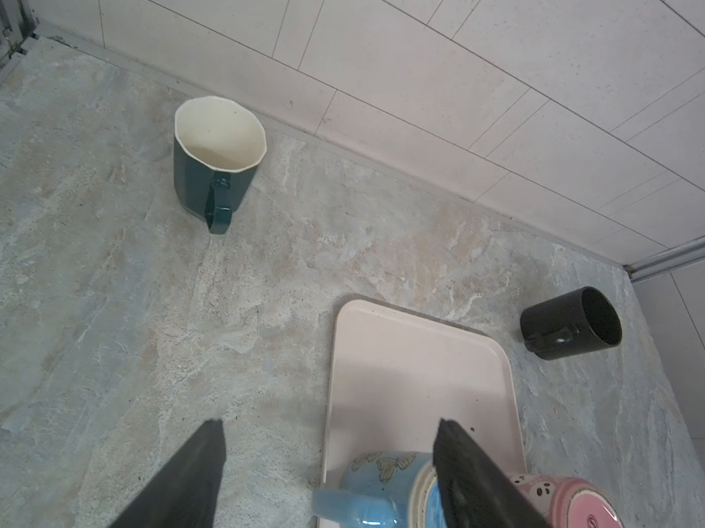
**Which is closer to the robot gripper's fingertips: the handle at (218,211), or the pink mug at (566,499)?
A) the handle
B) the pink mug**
A

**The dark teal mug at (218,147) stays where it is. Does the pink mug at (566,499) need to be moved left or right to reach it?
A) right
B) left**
B

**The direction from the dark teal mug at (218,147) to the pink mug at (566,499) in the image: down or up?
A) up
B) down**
B

